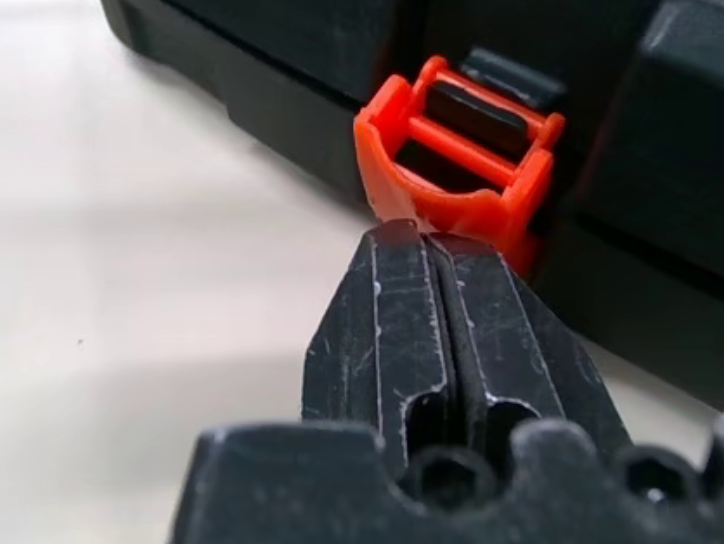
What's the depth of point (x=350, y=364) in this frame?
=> Somewhere near 2.6 inches.
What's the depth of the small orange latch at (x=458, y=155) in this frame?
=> Somewhere near 3.9 inches.
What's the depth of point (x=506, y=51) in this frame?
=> Somewhere near 4.0 inches.
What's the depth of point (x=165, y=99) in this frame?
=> Somewhere near 6.6 inches.
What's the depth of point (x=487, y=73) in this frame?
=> Somewhere near 4.0 inches.
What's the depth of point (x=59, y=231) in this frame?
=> Somewhere near 5.4 inches.
